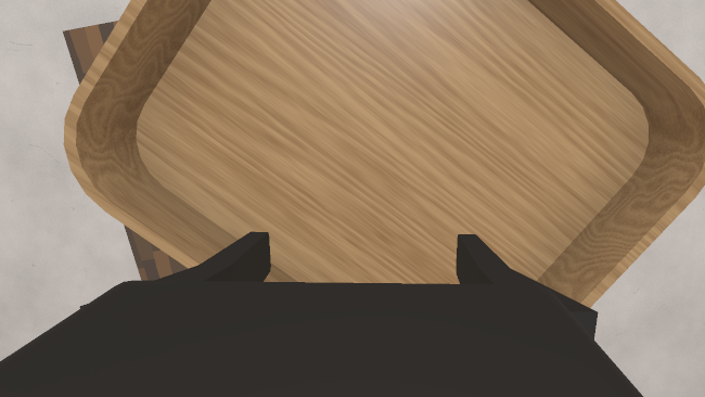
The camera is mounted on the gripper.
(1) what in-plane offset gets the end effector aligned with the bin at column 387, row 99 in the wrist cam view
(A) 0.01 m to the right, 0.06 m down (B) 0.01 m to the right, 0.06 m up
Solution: B
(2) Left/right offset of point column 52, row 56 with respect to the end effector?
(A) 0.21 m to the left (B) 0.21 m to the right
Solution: A
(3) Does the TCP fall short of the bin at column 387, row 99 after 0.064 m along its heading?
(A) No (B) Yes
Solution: B
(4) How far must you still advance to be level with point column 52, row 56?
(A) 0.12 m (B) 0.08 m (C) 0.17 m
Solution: A
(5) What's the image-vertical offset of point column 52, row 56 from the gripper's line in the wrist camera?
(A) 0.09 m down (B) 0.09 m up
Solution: B
